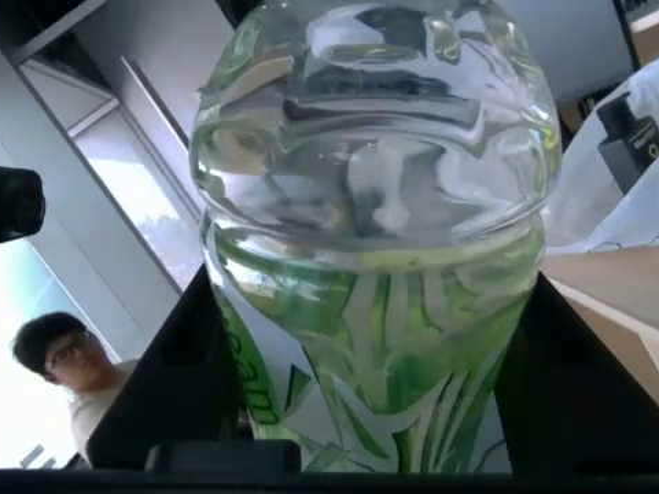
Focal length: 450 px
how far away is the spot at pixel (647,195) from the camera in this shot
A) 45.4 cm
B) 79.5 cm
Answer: A
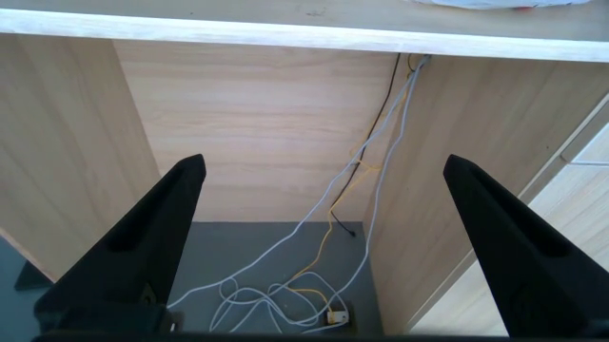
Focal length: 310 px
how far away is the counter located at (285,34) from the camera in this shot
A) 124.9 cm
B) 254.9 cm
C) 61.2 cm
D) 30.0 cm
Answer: D
